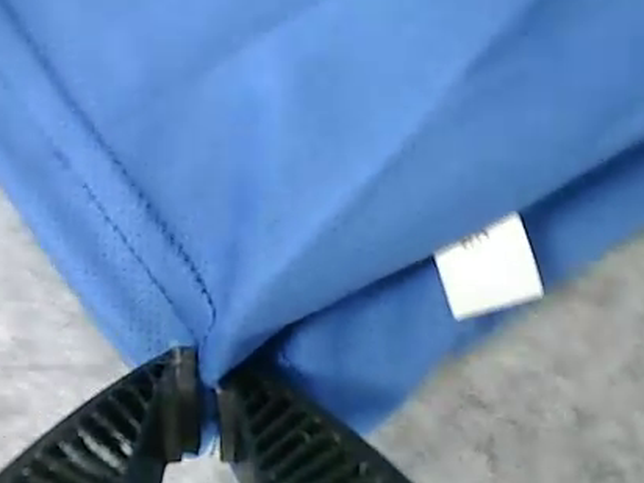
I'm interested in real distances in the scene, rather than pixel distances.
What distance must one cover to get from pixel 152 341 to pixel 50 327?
0.022 m

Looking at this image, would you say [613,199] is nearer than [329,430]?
No

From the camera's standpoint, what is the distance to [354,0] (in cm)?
12.3

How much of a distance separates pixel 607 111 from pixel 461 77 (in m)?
0.023

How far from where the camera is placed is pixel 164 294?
0.126 metres

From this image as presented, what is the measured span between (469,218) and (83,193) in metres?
0.067

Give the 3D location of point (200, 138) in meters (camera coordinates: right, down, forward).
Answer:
(-0.021, -0.018, 0.125)

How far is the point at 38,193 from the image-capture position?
0.123 meters

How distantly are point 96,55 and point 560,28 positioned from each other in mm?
78

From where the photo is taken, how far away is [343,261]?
0.394 feet

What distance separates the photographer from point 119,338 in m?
0.127

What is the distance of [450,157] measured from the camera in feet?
0.391

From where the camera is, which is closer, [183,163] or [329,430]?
[329,430]

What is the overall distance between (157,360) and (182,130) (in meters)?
0.041

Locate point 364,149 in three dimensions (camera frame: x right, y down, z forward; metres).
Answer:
(0.007, -0.015, 0.121)

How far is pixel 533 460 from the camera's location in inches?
5.47

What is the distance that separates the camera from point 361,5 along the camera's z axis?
0.402 ft

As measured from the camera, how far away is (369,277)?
0.123 m

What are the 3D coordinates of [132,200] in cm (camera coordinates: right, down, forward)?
(-3.4, -0.7, 12.4)

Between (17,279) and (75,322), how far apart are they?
0.014 metres

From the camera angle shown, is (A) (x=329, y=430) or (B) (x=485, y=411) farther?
(B) (x=485, y=411)
